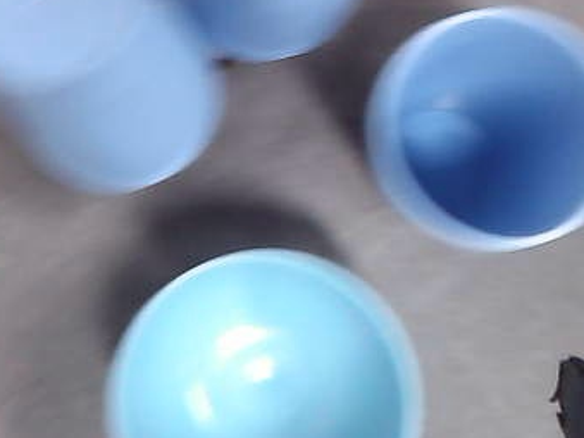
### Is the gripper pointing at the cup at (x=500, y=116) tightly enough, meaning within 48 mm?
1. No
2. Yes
1

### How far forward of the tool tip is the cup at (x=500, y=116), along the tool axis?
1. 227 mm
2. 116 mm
1

